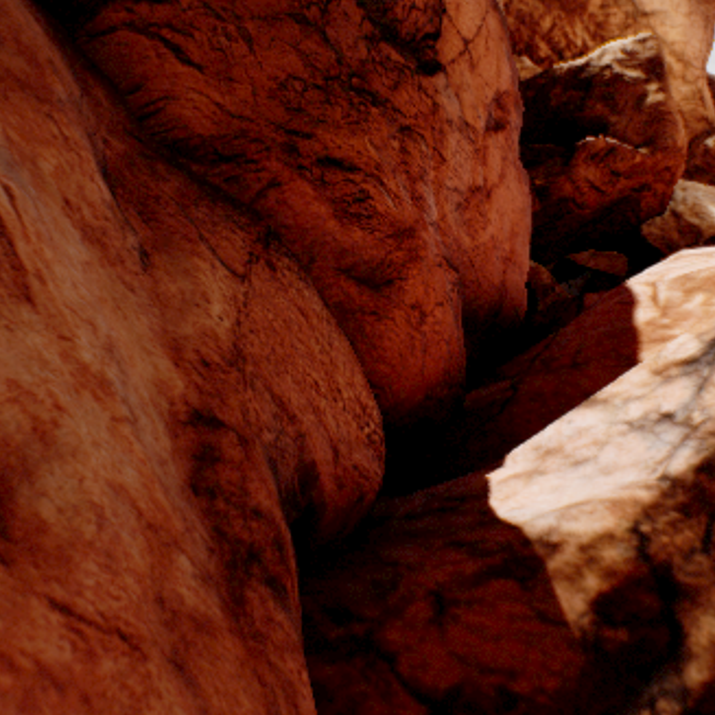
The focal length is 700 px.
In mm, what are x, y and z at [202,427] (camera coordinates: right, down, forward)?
(-1481, 632, 7030)

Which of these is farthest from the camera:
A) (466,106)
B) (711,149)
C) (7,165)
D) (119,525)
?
(711,149)

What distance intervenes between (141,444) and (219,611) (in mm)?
1465

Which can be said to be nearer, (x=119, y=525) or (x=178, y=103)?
(x=119, y=525)

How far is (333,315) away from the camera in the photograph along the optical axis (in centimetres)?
1179

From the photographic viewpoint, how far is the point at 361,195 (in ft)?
41.8

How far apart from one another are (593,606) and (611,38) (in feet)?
162

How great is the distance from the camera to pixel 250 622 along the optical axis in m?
6.20

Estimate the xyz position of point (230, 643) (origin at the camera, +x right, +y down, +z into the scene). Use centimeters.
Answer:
(-96, 218, 582)

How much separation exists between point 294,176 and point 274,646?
7541 millimetres

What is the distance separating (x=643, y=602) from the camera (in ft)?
27.3

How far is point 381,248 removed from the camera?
12.5 metres

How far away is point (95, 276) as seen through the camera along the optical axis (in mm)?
6798

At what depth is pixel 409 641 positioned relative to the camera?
8.18 m

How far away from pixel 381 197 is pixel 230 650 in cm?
908

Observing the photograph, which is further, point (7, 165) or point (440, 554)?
point (440, 554)

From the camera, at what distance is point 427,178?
15540 millimetres

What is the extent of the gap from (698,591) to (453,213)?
1062 cm

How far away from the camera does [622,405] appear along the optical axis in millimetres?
10272

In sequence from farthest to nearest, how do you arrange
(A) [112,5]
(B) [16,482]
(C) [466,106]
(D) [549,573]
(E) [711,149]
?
(E) [711,149]
(C) [466,106]
(A) [112,5]
(D) [549,573]
(B) [16,482]

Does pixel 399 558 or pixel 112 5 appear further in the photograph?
pixel 112 5

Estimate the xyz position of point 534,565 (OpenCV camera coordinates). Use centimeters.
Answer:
(212, 240, 849)

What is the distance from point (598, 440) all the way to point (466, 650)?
3.69m
